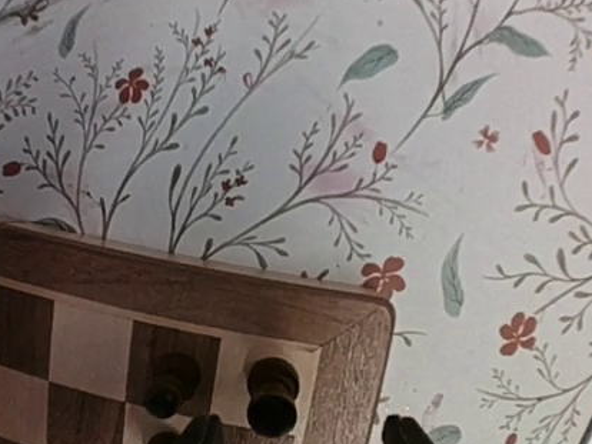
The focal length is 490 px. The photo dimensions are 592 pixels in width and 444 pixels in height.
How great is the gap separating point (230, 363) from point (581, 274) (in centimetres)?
14.7

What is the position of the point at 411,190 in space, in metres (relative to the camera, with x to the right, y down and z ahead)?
(0.044, -0.012, 0.182)

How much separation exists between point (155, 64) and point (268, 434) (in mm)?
140

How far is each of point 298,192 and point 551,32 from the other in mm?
132

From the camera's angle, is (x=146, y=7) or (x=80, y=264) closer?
(x=80, y=264)

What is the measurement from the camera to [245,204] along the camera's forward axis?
0.181m

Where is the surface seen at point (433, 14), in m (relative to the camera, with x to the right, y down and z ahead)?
(0.057, -0.084, 0.181)

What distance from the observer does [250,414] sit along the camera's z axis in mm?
125

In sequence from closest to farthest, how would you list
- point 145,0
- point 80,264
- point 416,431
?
point 416,431 → point 80,264 → point 145,0

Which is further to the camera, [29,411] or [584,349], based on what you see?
[584,349]

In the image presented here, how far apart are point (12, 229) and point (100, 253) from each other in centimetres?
3.7

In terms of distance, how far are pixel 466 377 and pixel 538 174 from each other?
0.287 feet

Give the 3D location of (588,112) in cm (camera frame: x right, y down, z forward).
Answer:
(12.8, -4.6, 18.3)

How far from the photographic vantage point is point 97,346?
155mm

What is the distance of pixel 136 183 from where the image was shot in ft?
0.590

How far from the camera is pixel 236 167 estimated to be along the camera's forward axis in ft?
0.592

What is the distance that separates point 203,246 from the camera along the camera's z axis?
18.1cm

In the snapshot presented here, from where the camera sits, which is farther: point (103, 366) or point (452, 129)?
point (452, 129)

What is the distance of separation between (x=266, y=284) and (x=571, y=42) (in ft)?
0.548

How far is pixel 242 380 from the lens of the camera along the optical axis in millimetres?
156

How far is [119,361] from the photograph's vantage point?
15.5 cm

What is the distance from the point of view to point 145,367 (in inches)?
6.11

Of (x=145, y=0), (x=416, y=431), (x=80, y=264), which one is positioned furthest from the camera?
(x=145, y=0)
